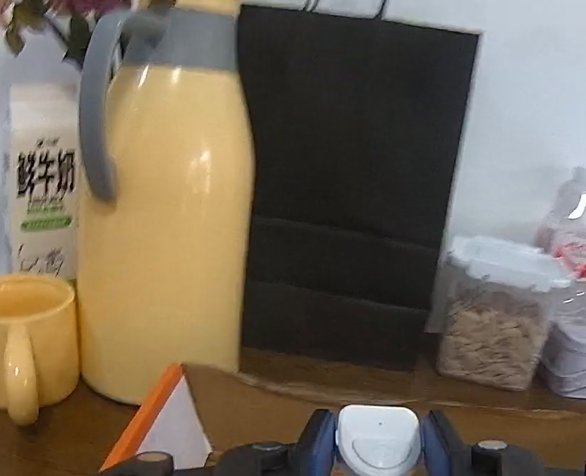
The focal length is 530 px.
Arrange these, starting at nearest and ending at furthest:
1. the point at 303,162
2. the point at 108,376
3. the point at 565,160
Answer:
the point at 108,376 < the point at 303,162 < the point at 565,160

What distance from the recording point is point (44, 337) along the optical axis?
0.347 meters

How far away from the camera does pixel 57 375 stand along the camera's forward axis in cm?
36.4

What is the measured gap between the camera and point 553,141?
53.7 cm

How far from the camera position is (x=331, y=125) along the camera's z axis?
1.548ft

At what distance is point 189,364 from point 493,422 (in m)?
0.195

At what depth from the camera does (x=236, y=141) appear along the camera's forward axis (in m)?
0.381

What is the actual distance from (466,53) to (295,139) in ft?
0.564

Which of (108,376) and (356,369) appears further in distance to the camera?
(356,369)

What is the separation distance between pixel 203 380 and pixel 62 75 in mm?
476

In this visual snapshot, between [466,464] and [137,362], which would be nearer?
[466,464]

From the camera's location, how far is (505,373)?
1.523 ft

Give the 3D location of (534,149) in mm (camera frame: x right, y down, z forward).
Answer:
(266, -105, 543)

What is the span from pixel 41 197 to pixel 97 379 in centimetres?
18.1

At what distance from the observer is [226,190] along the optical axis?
379 mm

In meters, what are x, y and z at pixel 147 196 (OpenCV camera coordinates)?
(-0.099, -0.029, 0.349)

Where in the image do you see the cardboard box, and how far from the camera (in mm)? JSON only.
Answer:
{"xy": [273, 412], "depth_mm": 317}

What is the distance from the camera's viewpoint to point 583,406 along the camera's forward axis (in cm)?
44.4
